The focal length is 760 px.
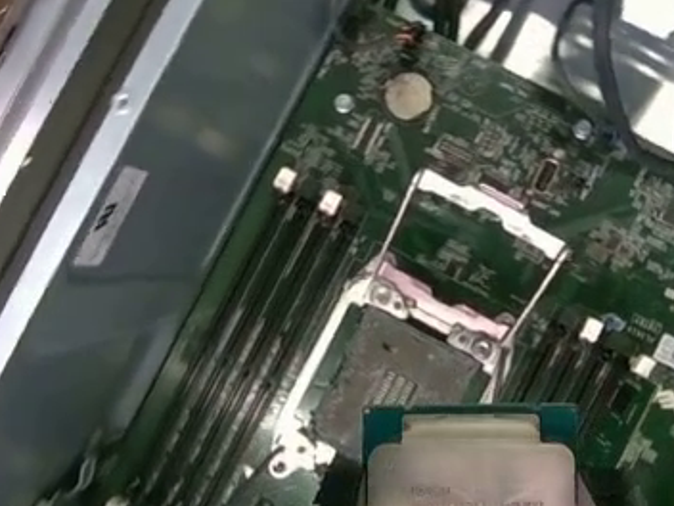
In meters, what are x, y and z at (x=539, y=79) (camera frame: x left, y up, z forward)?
(-0.088, 0.076, 0.321)

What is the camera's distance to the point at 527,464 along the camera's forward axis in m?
0.154

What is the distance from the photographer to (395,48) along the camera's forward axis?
12.50 inches

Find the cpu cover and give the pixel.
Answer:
(485,202)

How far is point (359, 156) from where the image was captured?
0.319 m

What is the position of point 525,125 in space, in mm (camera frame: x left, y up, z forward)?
(-79, 53, 309)

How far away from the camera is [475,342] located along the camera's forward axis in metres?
0.305

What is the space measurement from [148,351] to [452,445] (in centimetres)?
19.5

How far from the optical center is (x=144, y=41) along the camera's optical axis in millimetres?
177

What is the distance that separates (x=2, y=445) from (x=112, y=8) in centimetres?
13.4

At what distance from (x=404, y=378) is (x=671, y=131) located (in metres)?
0.156

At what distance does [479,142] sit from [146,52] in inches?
6.68

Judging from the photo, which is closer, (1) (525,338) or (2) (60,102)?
(2) (60,102)

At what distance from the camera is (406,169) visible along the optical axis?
31.6 cm

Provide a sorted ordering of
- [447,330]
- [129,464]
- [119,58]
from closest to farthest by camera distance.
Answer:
[119,58], [447,330], [129,464]

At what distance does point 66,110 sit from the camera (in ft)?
0.584

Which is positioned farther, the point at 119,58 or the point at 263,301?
the point at 263,301

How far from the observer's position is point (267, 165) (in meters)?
0.325
